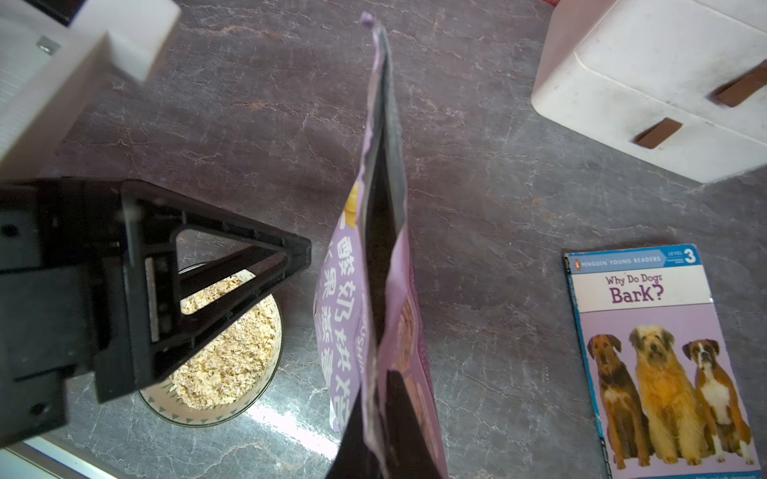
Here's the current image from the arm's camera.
**Question:** Distance from the jaw tips to the oats at pixel [224, 360] along the approach axis?
**Answer:** 0.092 meters

**Question:** Distance from the jaw tips to the breakfast bowl at pixel [208, 418] along the approach axis?
**Answer:** 0.062 meters

**Question:** The breakfast bowl at pixel [208, 418] on the left side of the tool? Yes or no?
**Answer:** Yes

